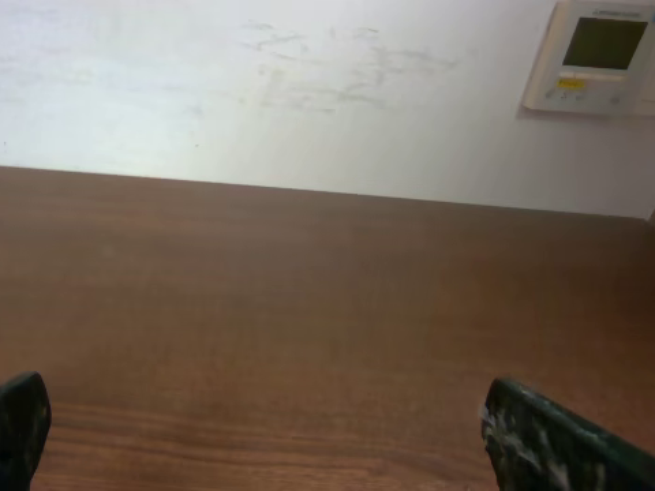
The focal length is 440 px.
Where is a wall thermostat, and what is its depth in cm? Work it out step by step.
Location: (609, 55)
Edges: (539, 53), (653, 61)
Span in pixels = sqrt((653 - 539)**2 + (61 - 53)**2) = 114 px
True span ~ 13.9 cm
Distance from the camera = focal length * true span / span in pixels = 440 * 13.9 / 114 = 53.6 cm
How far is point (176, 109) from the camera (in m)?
0.58
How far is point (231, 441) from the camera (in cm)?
27.8
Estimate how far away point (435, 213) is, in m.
0.61
